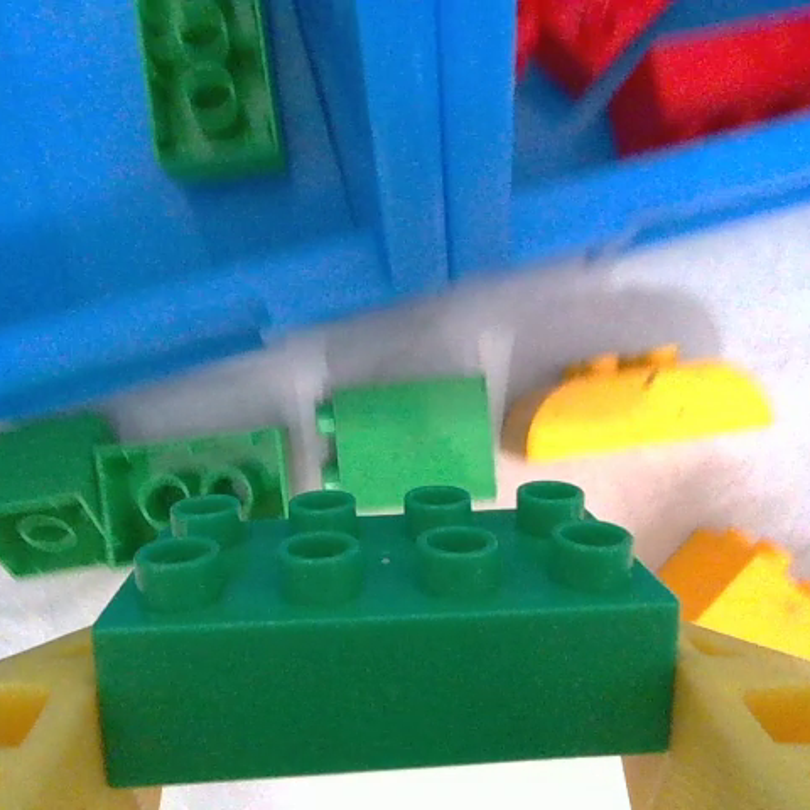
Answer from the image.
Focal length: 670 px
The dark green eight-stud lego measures 3 cm across.
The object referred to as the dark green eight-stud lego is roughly 6 cm long.
